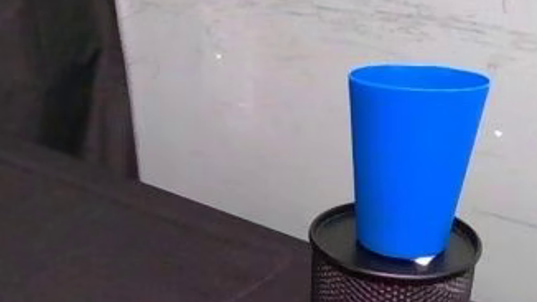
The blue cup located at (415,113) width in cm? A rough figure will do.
5
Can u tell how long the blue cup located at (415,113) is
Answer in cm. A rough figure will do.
10
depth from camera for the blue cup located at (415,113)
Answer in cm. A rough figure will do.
27
